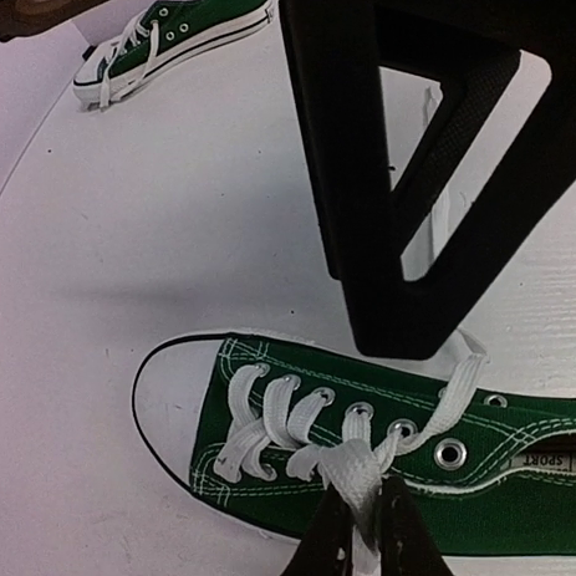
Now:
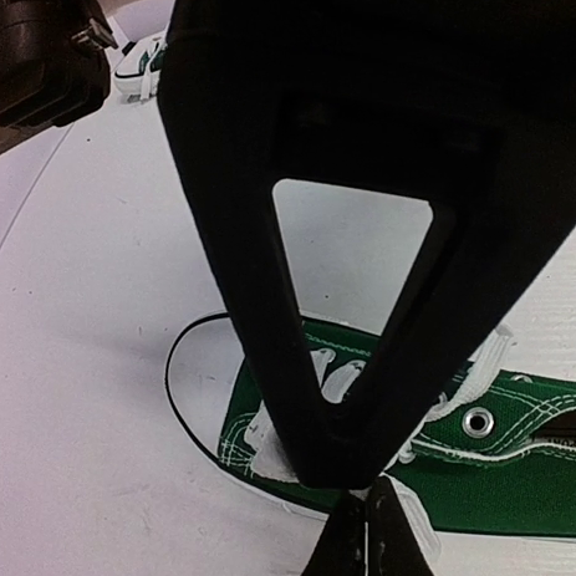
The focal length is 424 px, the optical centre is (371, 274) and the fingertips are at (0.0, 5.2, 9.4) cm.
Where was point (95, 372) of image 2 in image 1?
[64, 397]
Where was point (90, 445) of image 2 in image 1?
[64, 471]
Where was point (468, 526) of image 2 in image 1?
[447, 550]
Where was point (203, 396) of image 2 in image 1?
[170, 425]
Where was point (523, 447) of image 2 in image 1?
[499, 474]
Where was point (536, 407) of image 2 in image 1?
[511, 436]
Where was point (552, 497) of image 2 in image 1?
[532, 518]
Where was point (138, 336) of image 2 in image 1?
[105, 358]
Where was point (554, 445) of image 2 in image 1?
[531, 469]
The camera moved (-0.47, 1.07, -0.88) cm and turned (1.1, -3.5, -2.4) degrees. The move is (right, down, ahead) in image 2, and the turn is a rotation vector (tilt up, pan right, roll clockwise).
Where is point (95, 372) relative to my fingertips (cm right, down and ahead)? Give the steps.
Same point in image 1: (64, 397)
Lens distortion: too large to triangulate
Depth ≈ 25.4 cm
Right of the camera ≈ -19.8 cm
Down from the camera ≈ 7.0 cm
From the fingertips = (right, down, depth) - fingertips = (-19.8, 7.0, 25.4) - (0.0, 5.2, 9.4) = (-19.8, 1.8, 16.0) cm
If I closed now, would that point be between the fingertips? no
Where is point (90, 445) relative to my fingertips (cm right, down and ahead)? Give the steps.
Same point in image 1: (64, 471)
Lens distortion: too large to triangulate
Depth ≈ 22.6 cm
Right of the camera ≈ -18.9 cm
Down from the camera ≈ 11.5 cm
From the fingertips = (right, down, depth) - fingertips = (-18.9, 11.5, 22.6) - (0.0, 5.2, 9.4) = (-18.9, 6.3, 13.2) cm
If I closed now, would that point be between the fingertips? no
